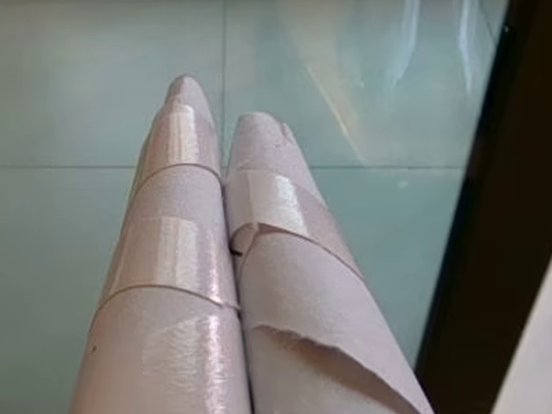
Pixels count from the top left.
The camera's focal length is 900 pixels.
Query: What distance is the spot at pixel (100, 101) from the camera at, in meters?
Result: It's roughly 0.766 m from the lens.
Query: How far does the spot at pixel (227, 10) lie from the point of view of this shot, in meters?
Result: I'd estimate 0.700 m.
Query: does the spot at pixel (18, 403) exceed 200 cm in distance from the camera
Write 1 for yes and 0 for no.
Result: 0
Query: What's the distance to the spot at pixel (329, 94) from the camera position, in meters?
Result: I'd estimate 0.759 m.
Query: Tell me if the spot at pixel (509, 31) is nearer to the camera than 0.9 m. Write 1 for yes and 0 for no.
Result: 1
